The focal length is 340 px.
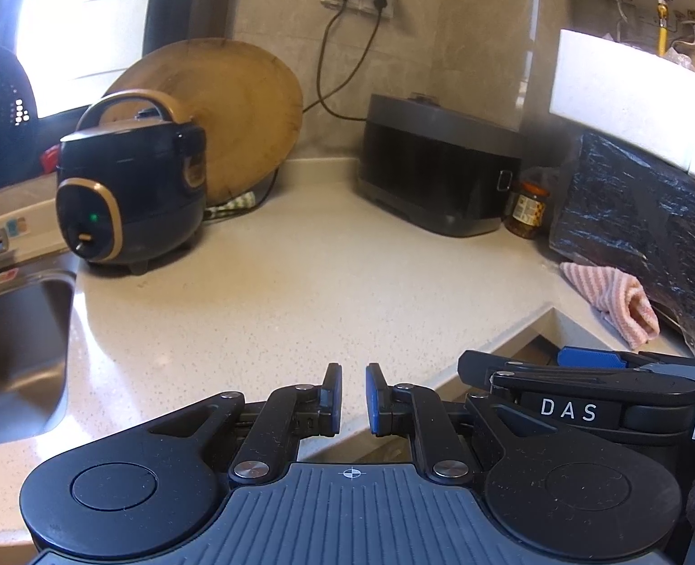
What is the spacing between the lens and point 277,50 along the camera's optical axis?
0.574m

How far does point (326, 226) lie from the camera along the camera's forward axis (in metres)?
0.554

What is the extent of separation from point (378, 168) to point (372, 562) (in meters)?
0.669

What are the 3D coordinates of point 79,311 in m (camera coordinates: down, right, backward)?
(0.030, -0.297, -0.281)

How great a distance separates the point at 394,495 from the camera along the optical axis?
5.2 centimetres

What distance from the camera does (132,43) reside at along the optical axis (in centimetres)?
46.6

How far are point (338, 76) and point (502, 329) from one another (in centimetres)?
67.1

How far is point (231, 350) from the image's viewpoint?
0.280 m

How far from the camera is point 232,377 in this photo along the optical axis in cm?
25.3

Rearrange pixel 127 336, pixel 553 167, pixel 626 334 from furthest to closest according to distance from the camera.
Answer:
1. pixel 553 167
2. pixel 626 334
3. pixel 127 336

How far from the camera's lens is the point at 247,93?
0.515 m

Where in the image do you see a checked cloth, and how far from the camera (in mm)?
(235, 204), 544 mm

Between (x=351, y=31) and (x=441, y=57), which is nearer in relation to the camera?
(x=351, y=31)

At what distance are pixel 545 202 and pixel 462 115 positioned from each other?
0.290m

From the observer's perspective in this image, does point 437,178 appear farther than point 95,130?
Yes

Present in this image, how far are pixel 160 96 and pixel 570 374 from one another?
45.5cm

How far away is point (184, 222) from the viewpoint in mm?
379

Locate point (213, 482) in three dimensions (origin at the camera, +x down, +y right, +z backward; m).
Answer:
(0.038, -0.026, -0.053)
